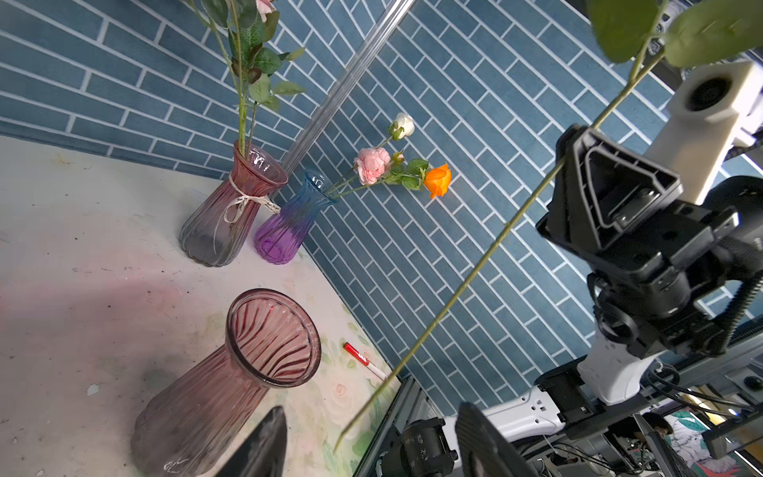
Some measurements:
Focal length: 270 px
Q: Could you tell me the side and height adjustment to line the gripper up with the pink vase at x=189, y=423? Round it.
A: 18 centimetres to the left and 17 centimetres down should do it.
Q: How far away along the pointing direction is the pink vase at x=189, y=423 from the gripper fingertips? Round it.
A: 11 centimetres from the fingertips.
